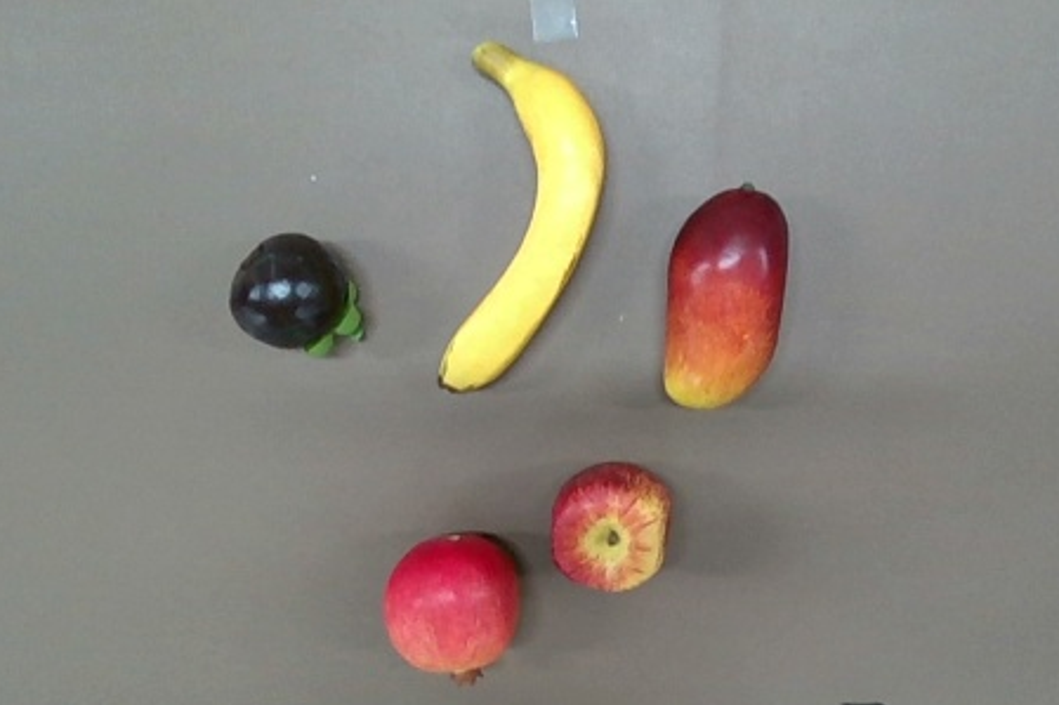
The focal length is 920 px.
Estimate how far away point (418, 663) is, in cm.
51.6
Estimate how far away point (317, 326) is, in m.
0.488
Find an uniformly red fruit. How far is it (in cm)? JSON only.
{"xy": [451, 590], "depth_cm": 50.2}
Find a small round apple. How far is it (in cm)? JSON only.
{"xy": [614, 503], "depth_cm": 49.8}
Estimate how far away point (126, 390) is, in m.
0.544
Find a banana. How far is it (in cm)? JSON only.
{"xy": [562, 126], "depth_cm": 48.1}
